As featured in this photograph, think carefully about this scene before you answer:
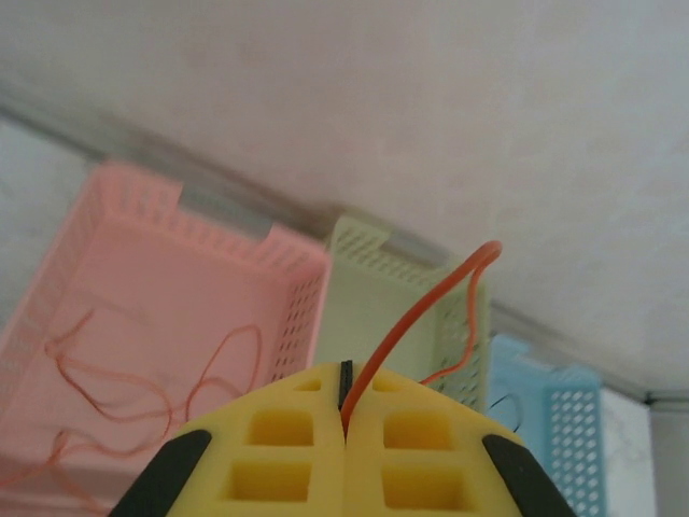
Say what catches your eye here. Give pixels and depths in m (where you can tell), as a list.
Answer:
- red-orange cable [415, 318]
- pink basket [129, 205]: 0.357 m

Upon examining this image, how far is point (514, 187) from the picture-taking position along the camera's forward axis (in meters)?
0.341

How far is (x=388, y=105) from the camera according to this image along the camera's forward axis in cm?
29.4

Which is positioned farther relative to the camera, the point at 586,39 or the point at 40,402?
the point at 40,402

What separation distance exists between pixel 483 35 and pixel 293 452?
0.795 feet

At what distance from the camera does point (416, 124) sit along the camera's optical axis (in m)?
0.303

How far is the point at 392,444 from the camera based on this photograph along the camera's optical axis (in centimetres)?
7.3

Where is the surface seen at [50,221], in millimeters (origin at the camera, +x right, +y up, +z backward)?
(-256, 32, -364)

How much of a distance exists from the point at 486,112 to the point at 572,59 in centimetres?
5.9

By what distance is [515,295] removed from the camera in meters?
0.534

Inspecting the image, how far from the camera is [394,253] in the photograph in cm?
47.3

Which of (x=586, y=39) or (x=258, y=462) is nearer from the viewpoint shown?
(x=258, y=462)

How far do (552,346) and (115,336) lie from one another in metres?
0.573

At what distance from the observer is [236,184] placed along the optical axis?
16.68 inches

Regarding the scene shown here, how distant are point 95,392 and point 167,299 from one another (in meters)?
0.095

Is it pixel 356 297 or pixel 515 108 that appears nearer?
pixel 515 108

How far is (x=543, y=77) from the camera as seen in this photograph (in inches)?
9.57

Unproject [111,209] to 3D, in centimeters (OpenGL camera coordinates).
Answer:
(-20.2, 4.2, -36.4)
